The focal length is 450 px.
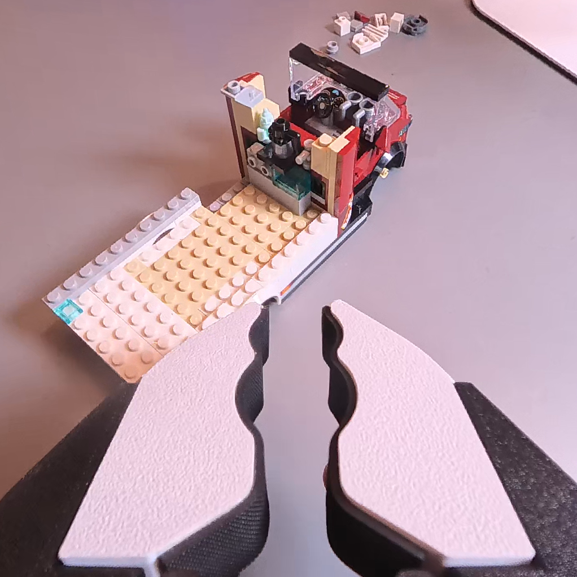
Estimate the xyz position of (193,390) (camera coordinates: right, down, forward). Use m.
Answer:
(-0.019, 0.022, 0.092)

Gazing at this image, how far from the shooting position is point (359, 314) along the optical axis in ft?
0.39

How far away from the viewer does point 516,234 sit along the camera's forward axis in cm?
22.6

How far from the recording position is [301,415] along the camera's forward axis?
0.18m

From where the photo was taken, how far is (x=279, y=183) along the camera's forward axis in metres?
0.21

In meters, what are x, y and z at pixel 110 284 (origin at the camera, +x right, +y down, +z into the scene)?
(-0.075, 0.000, 0.195)

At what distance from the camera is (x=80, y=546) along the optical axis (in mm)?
61

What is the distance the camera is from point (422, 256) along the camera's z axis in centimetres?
22.2

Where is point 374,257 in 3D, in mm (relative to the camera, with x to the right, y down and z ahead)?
(42, -13, 223)

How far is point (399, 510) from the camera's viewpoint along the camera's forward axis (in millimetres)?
66

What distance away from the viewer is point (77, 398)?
19.1 cm

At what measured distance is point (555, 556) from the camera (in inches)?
2.31
